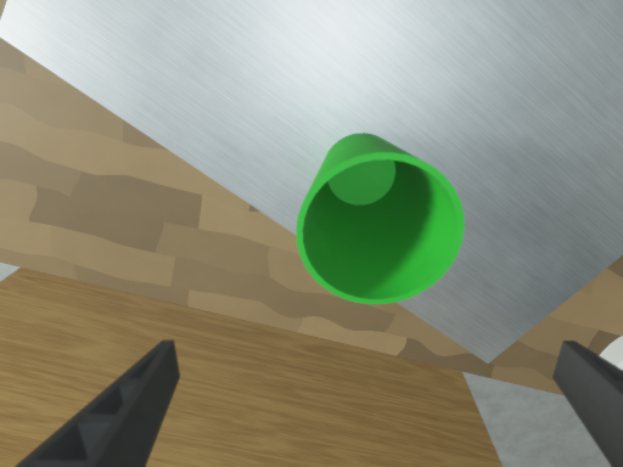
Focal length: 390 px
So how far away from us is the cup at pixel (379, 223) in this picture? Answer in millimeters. 252 mm
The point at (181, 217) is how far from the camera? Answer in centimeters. 29.1 cm
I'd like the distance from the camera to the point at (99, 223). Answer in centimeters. 29.6 cm
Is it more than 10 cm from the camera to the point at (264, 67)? Yes
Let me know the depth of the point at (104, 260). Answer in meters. 0.309 m
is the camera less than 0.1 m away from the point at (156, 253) No
